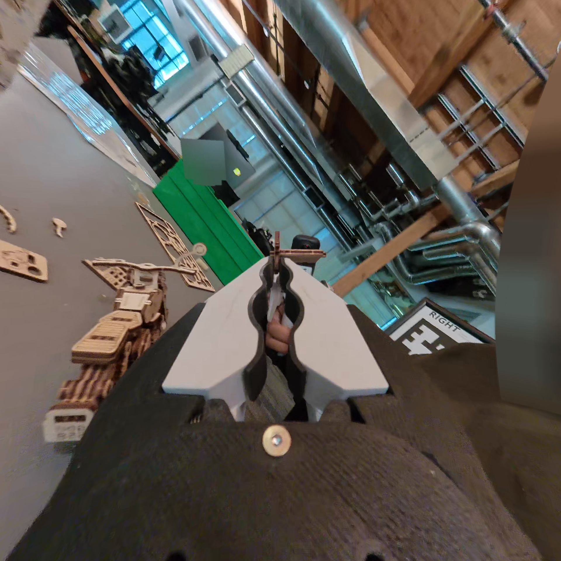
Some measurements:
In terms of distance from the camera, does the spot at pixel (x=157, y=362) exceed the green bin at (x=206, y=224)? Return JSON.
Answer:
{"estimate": false}
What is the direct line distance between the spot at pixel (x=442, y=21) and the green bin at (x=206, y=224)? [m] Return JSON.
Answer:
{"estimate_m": 3.32}
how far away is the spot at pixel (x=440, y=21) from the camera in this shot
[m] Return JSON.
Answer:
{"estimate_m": 2.22}
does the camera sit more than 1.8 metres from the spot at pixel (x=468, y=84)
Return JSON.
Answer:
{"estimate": true}
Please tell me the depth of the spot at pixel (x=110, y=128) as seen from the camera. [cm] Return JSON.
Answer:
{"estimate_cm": 57}
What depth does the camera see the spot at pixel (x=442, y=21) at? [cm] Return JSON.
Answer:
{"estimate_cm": 220}
